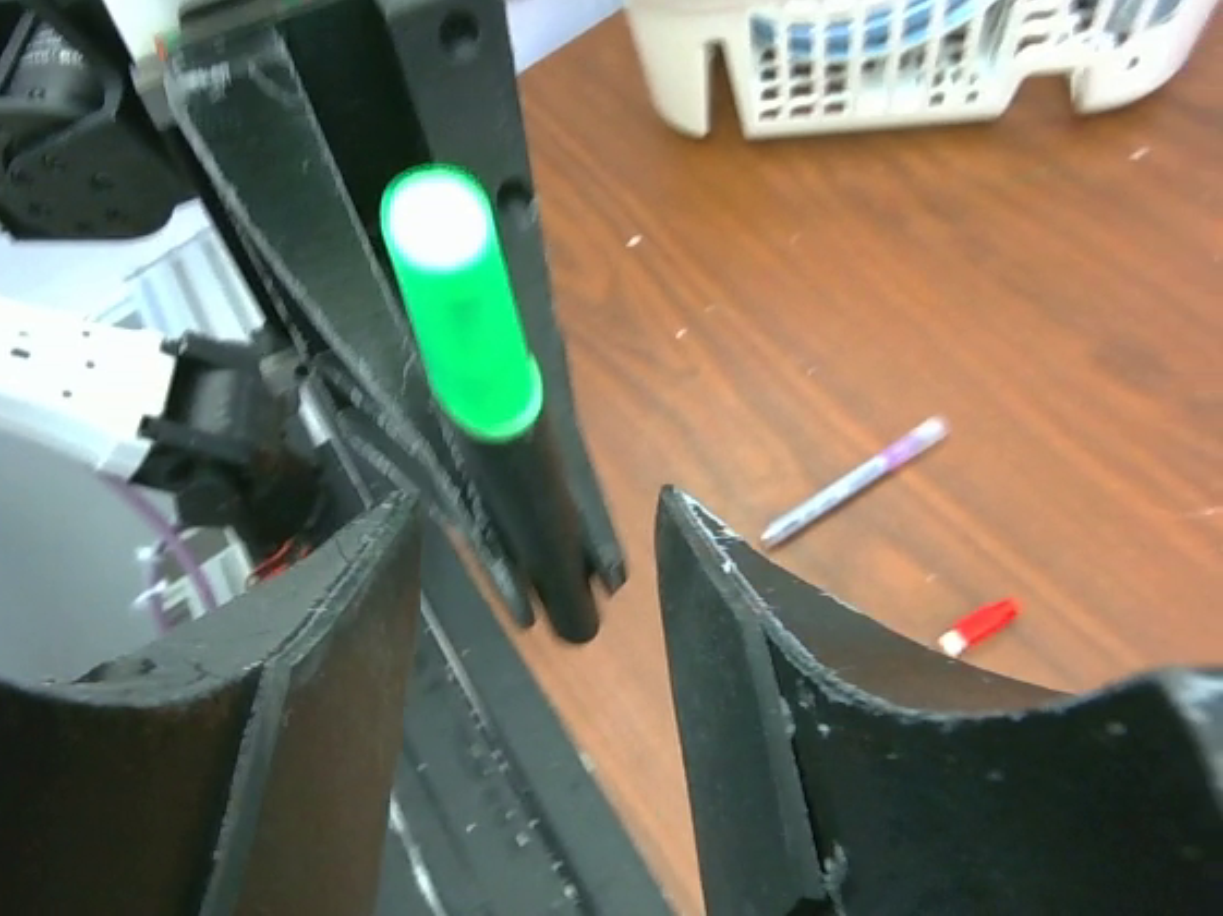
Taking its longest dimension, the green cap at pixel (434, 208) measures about 1.7 in.
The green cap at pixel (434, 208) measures 0.6 in across.
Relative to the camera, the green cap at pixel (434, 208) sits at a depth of 4.8 in.
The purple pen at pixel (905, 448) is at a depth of 18.6 in.
